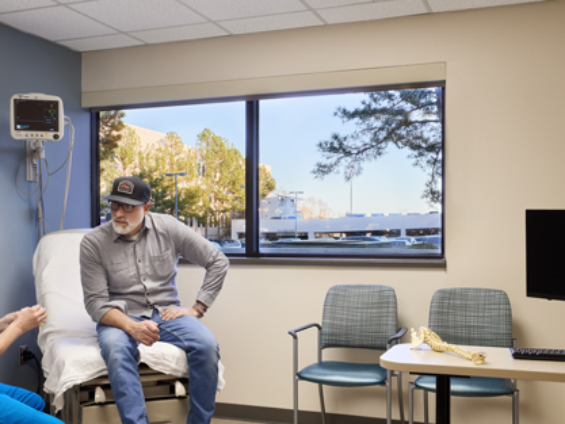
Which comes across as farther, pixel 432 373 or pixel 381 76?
pixel 381 76

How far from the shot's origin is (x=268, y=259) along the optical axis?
437 cm

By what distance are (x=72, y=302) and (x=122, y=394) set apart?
3.14ft

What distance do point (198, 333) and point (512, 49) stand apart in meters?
2.33

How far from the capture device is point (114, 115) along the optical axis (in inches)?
194

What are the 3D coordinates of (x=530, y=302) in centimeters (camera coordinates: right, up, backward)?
(136, -50, -381)

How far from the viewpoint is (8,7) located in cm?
380

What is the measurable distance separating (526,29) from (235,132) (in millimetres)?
1865

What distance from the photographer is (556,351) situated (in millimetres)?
2455

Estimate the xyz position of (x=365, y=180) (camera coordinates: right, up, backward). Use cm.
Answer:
(51, 19, -429)

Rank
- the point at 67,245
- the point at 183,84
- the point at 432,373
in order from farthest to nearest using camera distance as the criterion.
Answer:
1. the point at 183,84
2. the point at 67,245
3. the point at 432,373

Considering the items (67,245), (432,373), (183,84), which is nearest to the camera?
(432,373)

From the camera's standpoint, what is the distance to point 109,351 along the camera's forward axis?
117 inches

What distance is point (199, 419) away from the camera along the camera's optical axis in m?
3.11

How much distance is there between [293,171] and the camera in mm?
4467

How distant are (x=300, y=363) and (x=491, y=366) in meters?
2.10

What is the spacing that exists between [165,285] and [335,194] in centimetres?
136

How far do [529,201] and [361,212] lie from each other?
98 centimetres

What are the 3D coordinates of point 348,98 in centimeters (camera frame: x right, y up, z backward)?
(41, 70, -433)

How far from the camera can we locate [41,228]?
4346 millimetres

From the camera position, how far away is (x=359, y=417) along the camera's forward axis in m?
4.10

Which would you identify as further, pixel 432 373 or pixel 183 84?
pixel 183 84
